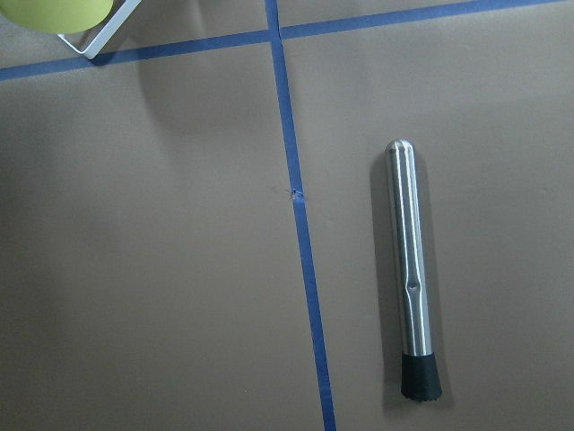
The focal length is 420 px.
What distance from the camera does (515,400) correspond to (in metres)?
0.36

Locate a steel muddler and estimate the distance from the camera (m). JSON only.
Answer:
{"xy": [412, 270], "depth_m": 0.332}

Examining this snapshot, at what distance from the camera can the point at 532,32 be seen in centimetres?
34.7

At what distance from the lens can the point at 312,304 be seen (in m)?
0.35

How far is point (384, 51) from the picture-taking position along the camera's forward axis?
0.35 meters

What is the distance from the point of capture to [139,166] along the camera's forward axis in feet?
1.14

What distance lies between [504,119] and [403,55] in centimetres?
10.1

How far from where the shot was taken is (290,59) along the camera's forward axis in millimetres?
346

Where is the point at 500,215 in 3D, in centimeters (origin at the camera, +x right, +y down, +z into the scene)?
(17.9, -0.2, 35.1)

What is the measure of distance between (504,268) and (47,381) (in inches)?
15.70

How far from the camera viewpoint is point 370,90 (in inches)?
13.67

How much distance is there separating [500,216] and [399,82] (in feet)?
0.46

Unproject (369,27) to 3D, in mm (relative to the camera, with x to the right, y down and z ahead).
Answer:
(68, -158, 346)

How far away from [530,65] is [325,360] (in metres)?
0.30

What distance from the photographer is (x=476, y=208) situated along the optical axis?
1.151ft
